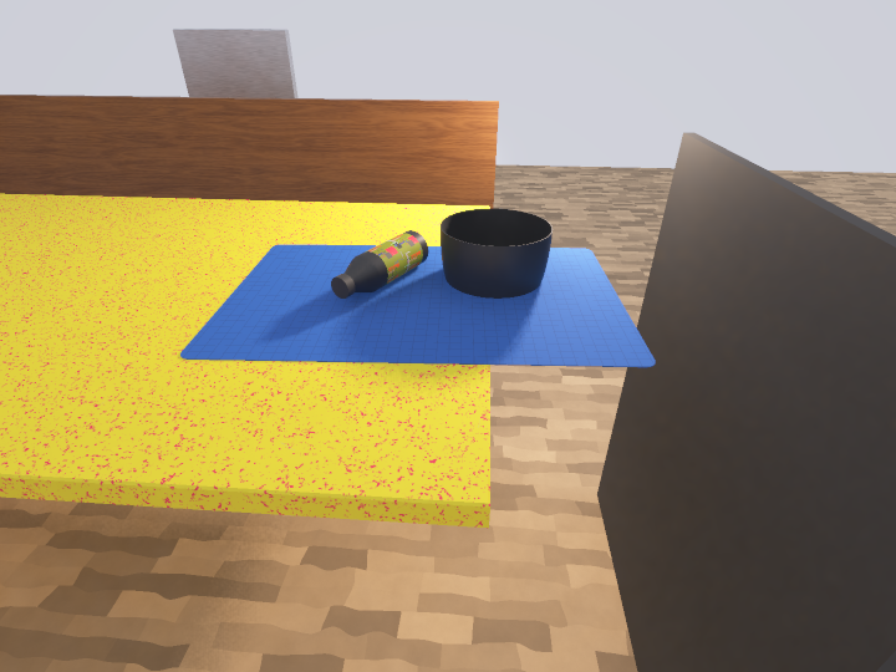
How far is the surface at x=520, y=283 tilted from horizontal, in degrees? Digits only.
82
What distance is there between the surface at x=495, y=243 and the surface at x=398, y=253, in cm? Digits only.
17.3
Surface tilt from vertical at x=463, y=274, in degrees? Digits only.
6
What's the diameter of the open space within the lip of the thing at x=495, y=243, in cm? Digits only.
15.3
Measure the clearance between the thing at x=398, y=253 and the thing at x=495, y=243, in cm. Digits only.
2.5
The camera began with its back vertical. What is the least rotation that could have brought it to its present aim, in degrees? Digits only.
32
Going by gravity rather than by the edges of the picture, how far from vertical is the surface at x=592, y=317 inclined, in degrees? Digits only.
90
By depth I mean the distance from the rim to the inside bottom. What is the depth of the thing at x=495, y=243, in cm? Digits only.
7.1
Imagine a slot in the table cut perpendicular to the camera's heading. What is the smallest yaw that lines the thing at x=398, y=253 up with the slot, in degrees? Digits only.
58
